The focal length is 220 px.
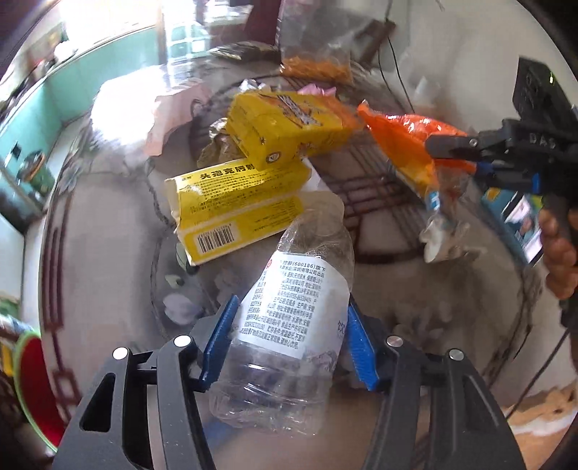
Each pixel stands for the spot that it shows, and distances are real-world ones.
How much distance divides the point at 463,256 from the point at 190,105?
366mm

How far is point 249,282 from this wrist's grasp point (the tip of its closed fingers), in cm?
5.8

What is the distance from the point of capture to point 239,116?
5.62 inches

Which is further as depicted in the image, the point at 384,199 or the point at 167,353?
the point at 384,199

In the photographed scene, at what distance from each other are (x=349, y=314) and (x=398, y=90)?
619mm

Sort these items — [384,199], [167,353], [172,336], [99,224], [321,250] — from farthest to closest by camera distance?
[384,199], [99,224], [172,336], [321,250], [167,353]

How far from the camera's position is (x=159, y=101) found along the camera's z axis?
6.46 inches

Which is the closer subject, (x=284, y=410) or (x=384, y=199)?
(x=284, y=410)

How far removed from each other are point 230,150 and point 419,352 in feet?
0.649

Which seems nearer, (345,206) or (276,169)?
(276,169)

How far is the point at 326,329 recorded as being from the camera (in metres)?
0.090

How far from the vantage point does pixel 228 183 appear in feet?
0.508

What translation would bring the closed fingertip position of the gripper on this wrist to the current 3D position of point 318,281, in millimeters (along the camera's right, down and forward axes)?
(14, -17, -26)

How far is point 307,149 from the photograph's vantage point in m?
0.172

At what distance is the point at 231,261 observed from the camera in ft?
0.600

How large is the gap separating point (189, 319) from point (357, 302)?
14.3 cm

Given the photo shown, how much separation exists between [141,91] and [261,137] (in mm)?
390

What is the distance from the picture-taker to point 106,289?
148 millimetres

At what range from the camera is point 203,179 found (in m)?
0.154

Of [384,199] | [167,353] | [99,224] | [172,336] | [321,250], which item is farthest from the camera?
[384,199]

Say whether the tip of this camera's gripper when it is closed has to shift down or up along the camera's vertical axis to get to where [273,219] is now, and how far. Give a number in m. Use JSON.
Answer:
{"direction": "up", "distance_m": 0.056}

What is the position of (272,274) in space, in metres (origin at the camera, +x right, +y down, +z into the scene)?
(-0.009, 0.016, 0.112)

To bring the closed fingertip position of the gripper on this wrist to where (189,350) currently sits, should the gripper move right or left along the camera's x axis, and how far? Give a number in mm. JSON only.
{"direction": "left", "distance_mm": 36}

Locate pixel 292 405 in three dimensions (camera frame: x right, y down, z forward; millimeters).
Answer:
(1, 65, 73)

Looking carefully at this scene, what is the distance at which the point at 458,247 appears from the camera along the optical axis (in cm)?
18.0

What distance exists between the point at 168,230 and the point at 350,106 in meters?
0.365

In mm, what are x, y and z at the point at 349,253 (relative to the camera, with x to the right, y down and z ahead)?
(39, 6, 138)
